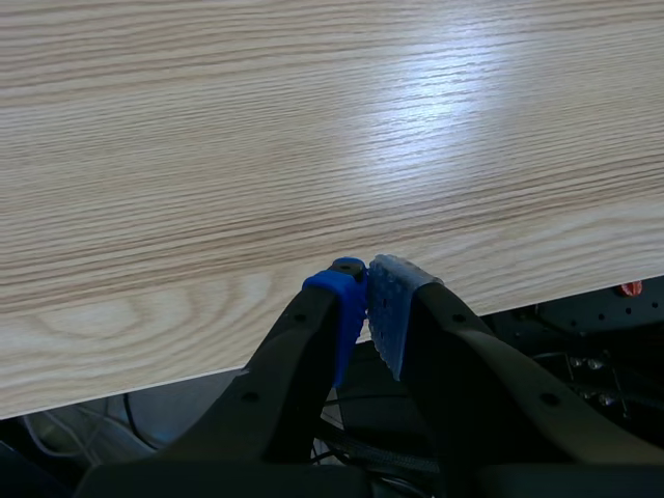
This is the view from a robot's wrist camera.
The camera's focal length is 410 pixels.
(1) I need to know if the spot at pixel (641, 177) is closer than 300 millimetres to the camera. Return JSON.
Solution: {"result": true}
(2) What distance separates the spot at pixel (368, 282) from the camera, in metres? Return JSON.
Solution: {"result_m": 0.130}
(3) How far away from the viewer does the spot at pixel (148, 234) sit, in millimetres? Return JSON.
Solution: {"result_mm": 161}
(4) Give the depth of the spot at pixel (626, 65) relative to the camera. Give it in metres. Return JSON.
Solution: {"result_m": 0.195}
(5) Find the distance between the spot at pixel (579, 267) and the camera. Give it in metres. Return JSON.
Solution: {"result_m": 0.174}
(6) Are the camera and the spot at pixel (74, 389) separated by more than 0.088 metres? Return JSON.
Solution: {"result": true}
